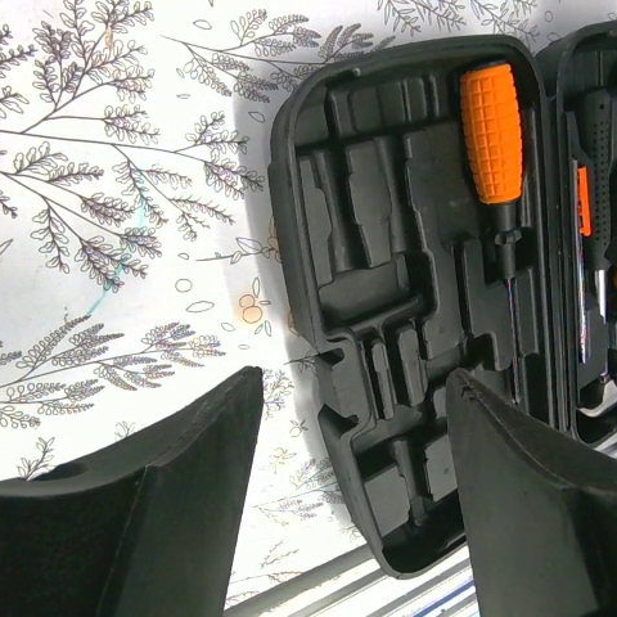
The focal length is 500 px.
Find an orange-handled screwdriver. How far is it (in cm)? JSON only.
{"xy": [491, 116], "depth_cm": 22.8}
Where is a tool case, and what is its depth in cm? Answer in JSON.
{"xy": [400, 298], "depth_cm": 24.6}
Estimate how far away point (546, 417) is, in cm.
30.3
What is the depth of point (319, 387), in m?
0.223
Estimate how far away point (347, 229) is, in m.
0.210
